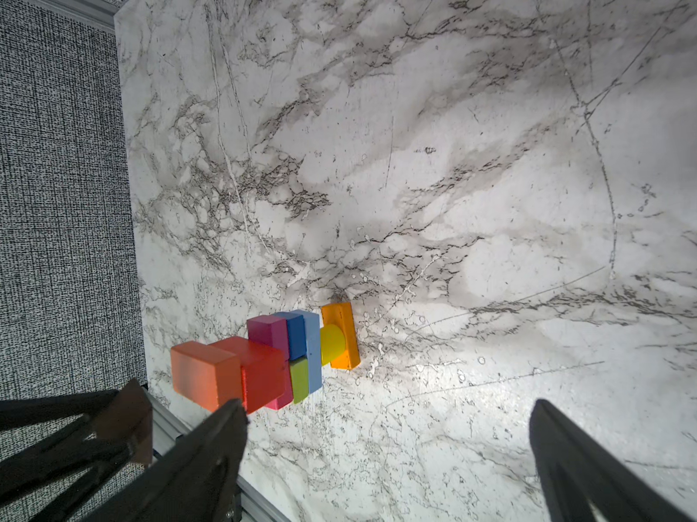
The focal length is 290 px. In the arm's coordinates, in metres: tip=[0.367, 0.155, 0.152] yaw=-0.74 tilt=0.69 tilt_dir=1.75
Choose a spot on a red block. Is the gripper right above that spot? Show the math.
Red block: pixel (263, 361)
Where the gripper would land: (492, 312)
Gap right in the image ≈ -0.119 m
Gap up in the image ≈ -0.023 m
Image right, in the arm's axes = (cos(yaw), sin(yaw)) = (cos(-0.74), sin(-0.74)) = (0.738, -0.674)
Image up, in the arm's axes = (-sin(yaw), cos(yaw)) = (0.674, 0.738)
Move = gap right · image right + gap up · image up = -0.119 · (0.738, -0.674) + (-0.023) · (0.674, 0.738) = (-0.103, 0.063) m
New position = tip + move = (0.367, 0.155) + (-0.103, 0.063) = (0.264, 0.218) m
Distance to move = √((-0.103)² + 0.063²) = 0.121 m
Lined up (within 0.02 m)? 0.121 ≥ 0.02, so no
